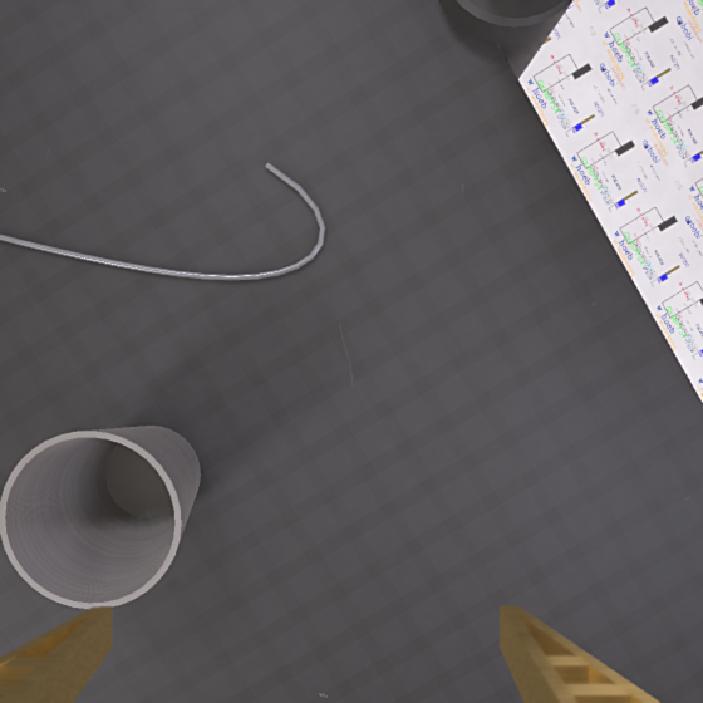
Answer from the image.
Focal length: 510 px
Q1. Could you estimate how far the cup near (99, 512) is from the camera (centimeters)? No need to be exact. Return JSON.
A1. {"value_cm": 30}

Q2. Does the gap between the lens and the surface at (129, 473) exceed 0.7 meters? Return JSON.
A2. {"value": false}

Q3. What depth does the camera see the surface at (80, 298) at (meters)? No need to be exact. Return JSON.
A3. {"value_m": 0.31}

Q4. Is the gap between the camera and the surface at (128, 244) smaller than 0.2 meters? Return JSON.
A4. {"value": false}

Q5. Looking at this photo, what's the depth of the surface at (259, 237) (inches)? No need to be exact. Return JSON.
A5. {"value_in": 12}

